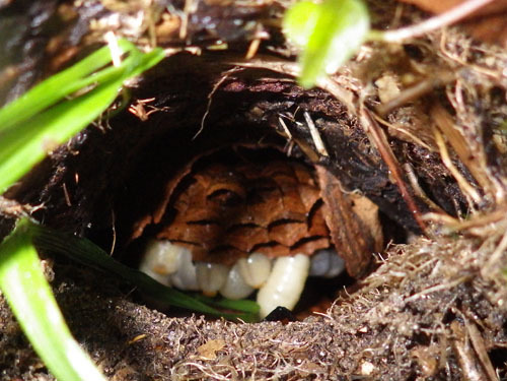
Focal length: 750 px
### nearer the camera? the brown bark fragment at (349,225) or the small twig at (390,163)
The small twig, by the look of it.

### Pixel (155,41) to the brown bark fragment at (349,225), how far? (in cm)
Looks like 7.0 centimeters.

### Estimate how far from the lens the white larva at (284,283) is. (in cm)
I'd say 18.1 centimeters.

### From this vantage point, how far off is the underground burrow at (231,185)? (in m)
Maybe 0.176 meters.

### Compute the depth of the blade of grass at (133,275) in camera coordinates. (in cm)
I'd estimate 14.8 centimeters.

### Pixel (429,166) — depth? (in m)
Roughly 0.140 meters from the viewpoint.

